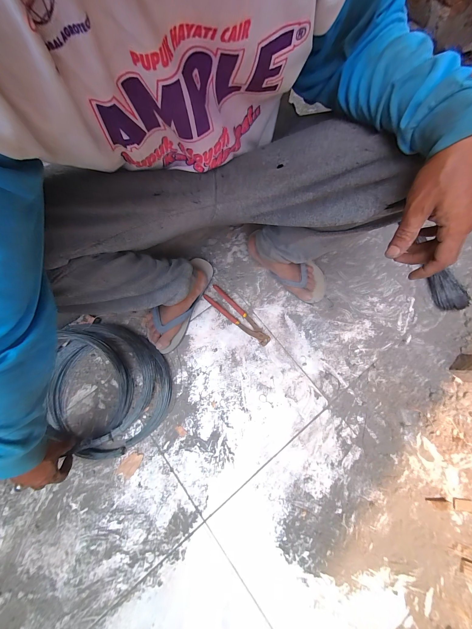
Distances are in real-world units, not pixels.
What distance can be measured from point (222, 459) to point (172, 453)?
0.12 metres

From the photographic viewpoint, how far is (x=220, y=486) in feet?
1.73

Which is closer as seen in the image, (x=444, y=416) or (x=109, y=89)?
(x=109, y=89)

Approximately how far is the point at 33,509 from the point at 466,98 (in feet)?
3.13

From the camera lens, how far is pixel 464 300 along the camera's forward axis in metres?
0.61

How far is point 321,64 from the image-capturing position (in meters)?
0.30

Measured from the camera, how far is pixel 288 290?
25.75 inches

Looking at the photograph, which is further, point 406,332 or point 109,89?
point 406,332

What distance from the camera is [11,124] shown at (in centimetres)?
14.7

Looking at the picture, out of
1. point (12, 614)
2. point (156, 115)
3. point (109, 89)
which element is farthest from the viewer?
point (12, 614)

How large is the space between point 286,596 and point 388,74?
0.89m

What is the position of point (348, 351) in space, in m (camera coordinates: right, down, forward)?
(0.304, 0.099, 0.619)

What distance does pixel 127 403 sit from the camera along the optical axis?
557 mm

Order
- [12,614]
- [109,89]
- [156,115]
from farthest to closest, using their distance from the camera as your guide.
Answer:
[12,614], [156,115], [109,89]

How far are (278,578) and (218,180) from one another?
0.78 m

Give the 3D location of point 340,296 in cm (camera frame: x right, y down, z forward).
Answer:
(30.2, -5.2, 66.3)

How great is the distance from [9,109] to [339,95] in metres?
0.37

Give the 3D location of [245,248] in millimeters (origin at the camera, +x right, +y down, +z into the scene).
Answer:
(29, -200, 693)

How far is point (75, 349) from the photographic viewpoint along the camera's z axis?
1.870ft

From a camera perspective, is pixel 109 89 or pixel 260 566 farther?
pixel 260 566

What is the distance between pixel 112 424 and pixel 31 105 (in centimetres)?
58.0

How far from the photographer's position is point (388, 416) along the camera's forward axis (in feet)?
1.89

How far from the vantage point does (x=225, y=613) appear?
1.528ft
